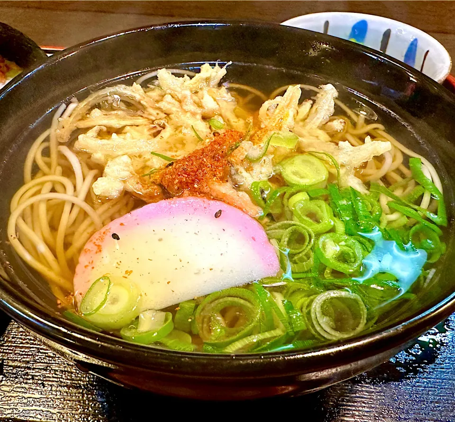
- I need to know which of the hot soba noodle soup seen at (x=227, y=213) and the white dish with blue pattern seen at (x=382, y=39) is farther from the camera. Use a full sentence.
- Between the white dish with blue pattern seen at (x=382, y=39) and the hot soba noodle soup seen at (x=227, y=213), the one that lies farther from the camera is the white dish with blue pattern.
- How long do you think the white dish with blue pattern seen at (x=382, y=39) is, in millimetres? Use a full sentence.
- A ruler laid along the white dish with blue pattern seen at (x=382, y=39) would read about 90 mm.
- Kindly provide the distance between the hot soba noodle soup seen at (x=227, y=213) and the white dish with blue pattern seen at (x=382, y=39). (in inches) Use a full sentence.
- The vector from the hot soba noodle soup seen at (x=227, y=213) to the white dish with blue pattern seen at (x=382, y=39) has a length of 6.3 in.
